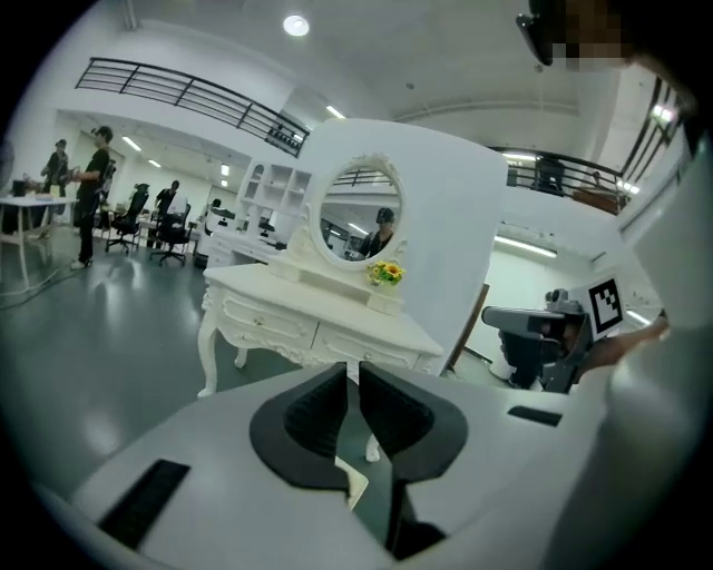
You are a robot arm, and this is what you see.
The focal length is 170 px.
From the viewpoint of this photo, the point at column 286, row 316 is 55.3 centimeters away.
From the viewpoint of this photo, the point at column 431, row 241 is 104.4 centimeters away.
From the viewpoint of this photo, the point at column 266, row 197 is 208.3 centimeters away.
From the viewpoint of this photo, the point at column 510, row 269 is 256.9 centimeters away.
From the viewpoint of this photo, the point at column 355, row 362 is 58.4 centimeters away.
